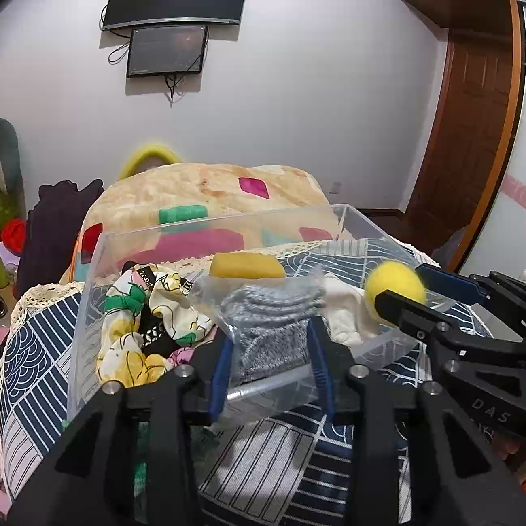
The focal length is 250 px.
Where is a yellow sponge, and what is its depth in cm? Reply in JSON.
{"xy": [246, 267], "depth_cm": 20.8}
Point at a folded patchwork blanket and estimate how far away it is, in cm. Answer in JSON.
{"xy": [208, 194], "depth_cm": 58.6}
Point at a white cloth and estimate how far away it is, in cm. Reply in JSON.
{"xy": [347, 312], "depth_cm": 17.9}
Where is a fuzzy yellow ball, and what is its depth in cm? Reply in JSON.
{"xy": [396, 283], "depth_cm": 15.6}
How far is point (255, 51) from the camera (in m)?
1.015
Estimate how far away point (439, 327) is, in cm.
9.7
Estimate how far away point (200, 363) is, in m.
0.083
